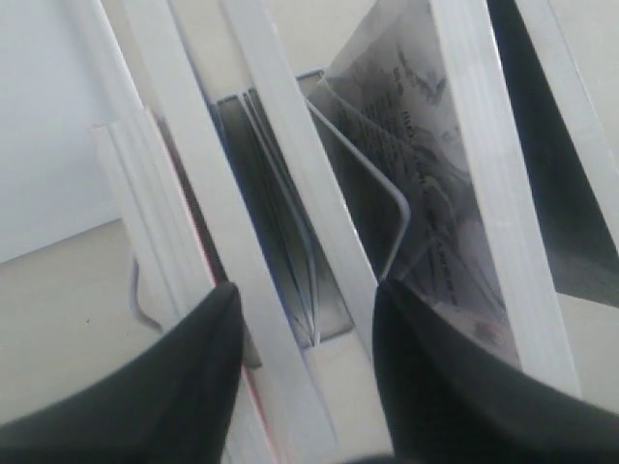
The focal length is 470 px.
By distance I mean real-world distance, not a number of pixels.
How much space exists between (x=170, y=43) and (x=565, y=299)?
352 millimetres

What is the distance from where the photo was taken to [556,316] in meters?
0.147

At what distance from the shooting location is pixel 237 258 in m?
0.125

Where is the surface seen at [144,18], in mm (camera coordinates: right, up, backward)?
(-43, 51, -127)

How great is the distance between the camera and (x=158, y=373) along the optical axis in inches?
2.91

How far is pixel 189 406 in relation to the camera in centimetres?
6.9

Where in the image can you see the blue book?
(275, 213)

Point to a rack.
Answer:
(403, 210)

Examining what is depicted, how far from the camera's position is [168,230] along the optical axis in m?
0.123

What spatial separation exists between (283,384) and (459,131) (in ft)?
0.290

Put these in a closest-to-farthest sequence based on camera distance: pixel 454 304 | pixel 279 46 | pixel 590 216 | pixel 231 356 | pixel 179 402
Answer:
pixel 179 402 → pixel 231 356 → pixel 279 46 → pixel 590 216 → pixel 454 304

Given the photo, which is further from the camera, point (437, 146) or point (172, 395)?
point (437, 146)

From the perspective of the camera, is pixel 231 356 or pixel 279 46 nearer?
pixel 231 356

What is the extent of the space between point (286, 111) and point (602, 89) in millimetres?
335

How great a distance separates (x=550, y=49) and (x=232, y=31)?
3.76 inches

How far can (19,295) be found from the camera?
325 mm

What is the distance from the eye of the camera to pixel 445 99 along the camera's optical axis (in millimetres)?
146

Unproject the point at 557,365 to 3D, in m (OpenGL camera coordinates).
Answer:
(0.076, -0.048, -0.147)

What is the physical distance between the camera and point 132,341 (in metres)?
0.333
